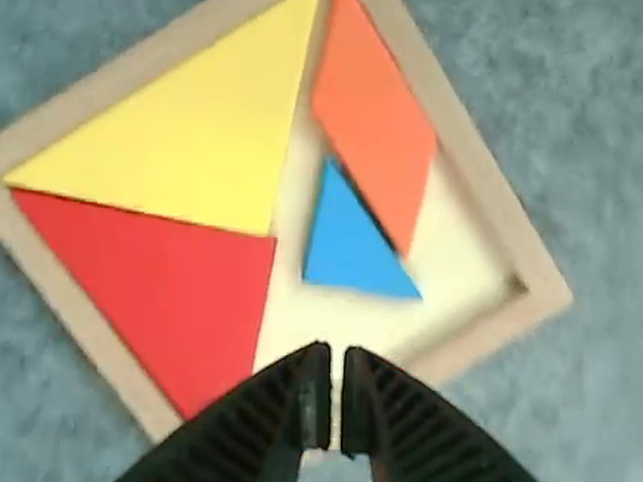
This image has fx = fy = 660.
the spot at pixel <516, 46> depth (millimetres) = 182
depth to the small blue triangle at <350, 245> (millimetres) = 181
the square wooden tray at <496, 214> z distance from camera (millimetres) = 182
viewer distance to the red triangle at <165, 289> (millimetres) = 182
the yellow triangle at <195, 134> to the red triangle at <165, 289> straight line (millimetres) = 42
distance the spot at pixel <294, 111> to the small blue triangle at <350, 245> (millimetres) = 39
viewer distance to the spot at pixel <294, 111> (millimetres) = 175
